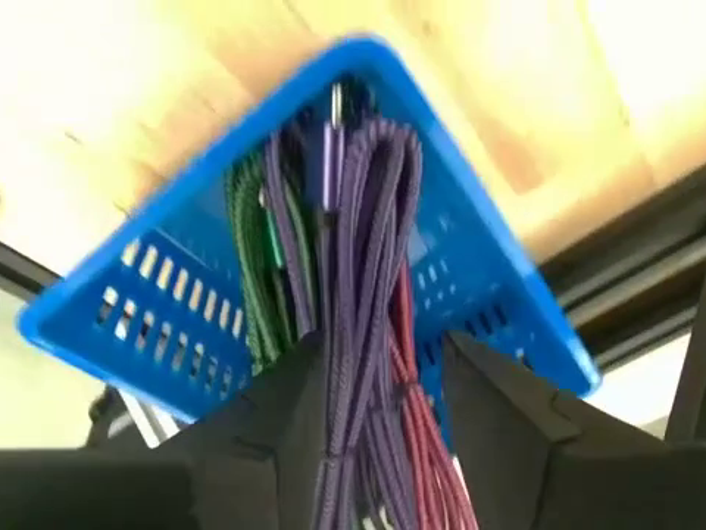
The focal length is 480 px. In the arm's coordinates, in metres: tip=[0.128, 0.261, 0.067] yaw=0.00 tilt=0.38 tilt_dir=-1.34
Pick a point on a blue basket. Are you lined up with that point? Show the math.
Blue basket: pixel (113, 315)
Spot straight below the gripper: (376, 288)
Offset right in the picture: about -0.078 m
Offset up in the picture: about -0.022 m
Picture right, in the arm's axes = (cos(yaw), sin(yaw)) = (cos(0.00), sin(0.00)) = (1.000, 0.000)
Picture up, in the arm's axes = (-sin(yaw), cos(yaw)) = (0.000, 1.000)
Move = offset right * picture right + offset up * picture up = -0.078 * (1.000, 0.000) + (-0.022) * (0.000, 1.000) = (-0.078, -0.022) m
Goal = tip + move = (0.128, 0.261) + (-0.078, -0.022) = (0.050, 0.239) m
Length of the move = sqrt((-0.078)^2 + (-0.022)^2) = 0.081 m
Lined up (within 0.02 m)? 0.081 >= 0.02, so no
